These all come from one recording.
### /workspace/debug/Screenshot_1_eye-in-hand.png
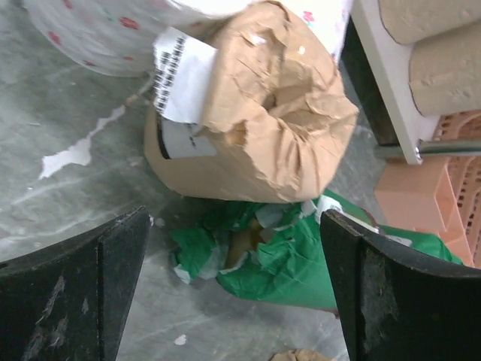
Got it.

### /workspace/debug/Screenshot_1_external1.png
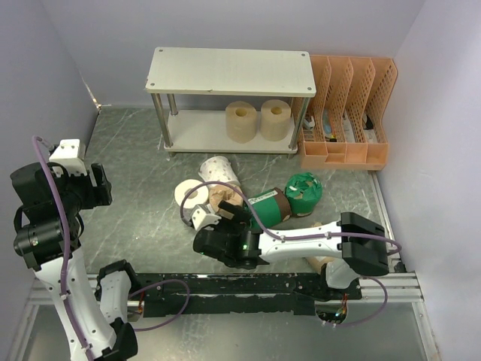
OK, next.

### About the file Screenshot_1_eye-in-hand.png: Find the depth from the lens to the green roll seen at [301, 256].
20.0 centimetres

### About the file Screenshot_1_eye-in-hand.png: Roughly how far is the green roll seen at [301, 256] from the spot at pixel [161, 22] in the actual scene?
16.0 centimetres

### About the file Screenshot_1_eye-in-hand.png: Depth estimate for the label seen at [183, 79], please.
13.5 centimetres

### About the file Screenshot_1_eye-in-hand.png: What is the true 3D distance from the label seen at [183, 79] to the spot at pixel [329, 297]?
17.9 centimetres

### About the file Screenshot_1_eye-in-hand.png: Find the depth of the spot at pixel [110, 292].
10.2 centimetres

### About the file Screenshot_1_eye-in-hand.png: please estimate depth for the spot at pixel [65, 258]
7.9 centimetres

